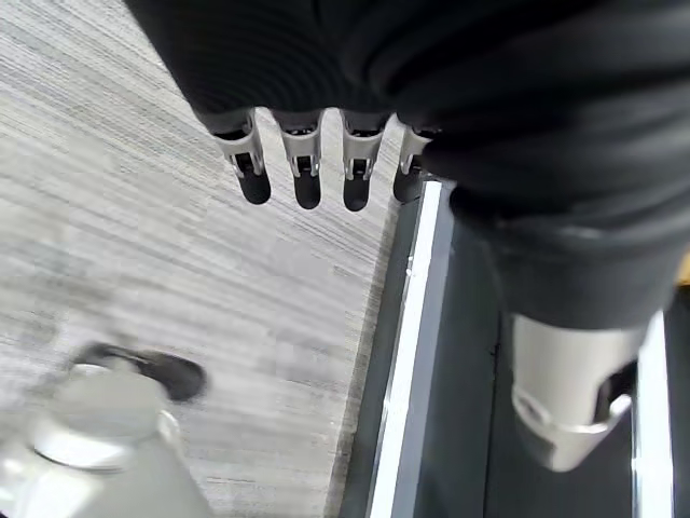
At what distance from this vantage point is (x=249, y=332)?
670 millimetres

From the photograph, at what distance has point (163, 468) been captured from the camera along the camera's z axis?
0.29 metres

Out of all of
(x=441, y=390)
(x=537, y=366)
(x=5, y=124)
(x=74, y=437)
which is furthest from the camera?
(x=441, y=390)

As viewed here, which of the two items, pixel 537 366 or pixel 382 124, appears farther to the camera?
pixel 382 124

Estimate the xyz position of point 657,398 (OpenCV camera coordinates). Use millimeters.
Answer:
(374, 147, 412)

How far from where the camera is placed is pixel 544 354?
0.210ft

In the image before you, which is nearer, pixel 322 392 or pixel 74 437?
pixel 74 437

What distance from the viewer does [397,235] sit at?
2.999ft

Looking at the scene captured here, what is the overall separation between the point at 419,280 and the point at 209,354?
1.475 feet

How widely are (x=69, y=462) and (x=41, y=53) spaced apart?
2.129ft

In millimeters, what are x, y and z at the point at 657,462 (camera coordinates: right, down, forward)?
(361, 217, 395)

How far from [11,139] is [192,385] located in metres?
0.47

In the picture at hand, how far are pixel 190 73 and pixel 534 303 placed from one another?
8.4 centimetres

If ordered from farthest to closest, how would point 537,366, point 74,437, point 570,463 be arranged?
point 74,437 > point 570,463 > point 537,366

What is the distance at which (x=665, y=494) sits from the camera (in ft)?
1.27

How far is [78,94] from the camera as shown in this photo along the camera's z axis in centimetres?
55.9

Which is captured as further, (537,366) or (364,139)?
(364,139)

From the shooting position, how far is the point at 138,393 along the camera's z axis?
352mm

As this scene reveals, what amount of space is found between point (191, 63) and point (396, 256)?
2.680 feet

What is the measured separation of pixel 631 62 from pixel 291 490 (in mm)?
799

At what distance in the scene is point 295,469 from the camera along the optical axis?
69.1 centimetres

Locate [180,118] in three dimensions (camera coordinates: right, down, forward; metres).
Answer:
(-0.327, -0.307, 0.645)

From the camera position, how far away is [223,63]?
6.8 centimetres
